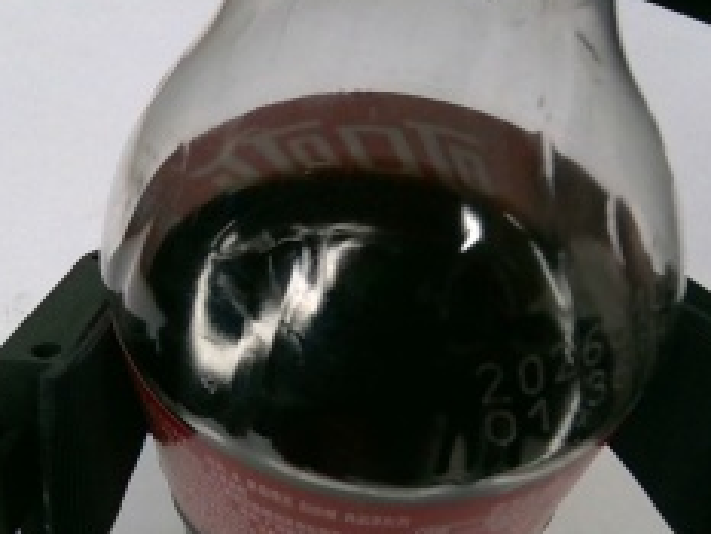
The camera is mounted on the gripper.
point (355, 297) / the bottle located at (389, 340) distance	5 millimetres
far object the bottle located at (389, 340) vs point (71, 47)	Point (71, 47)
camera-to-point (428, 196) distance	67 millimetres
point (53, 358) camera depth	73 millimetres
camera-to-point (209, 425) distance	68 millimetres
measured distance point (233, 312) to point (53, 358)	23 millimetres
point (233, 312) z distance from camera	68 millimetres
